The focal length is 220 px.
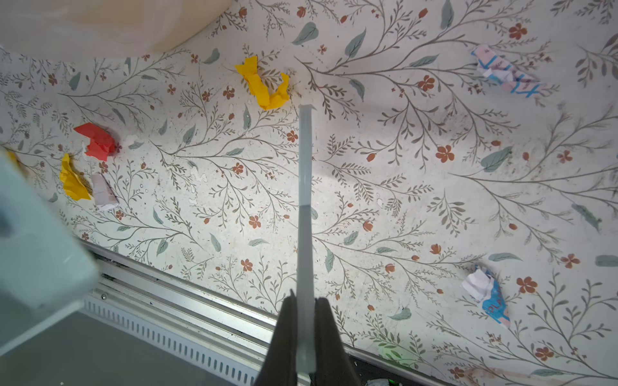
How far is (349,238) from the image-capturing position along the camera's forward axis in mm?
277

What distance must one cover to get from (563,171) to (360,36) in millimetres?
251

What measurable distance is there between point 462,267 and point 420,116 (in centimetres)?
17.1

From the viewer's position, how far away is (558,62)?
21.2 centimetres

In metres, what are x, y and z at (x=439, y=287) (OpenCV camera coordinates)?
(0.159, 0.111, 0.259)

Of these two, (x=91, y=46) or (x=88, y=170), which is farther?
(x=88, y=170)

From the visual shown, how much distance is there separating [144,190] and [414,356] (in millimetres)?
449

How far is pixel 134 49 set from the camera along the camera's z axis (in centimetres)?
22.9

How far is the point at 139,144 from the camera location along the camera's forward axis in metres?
0.336

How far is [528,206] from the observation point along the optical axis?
0.754 feet

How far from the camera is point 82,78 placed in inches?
13.64

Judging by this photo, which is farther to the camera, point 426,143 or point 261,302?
point 261,302

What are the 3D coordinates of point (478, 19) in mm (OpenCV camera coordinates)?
(176, -163, 222)

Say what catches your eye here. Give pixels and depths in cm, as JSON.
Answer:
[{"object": "yellow scrap", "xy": [261, 88], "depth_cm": 26.2}]

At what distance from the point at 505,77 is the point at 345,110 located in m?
0.157

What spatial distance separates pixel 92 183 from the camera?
0.369m

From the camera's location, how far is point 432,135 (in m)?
0.243

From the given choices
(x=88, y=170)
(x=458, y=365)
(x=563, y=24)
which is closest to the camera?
(x=563, y=24)
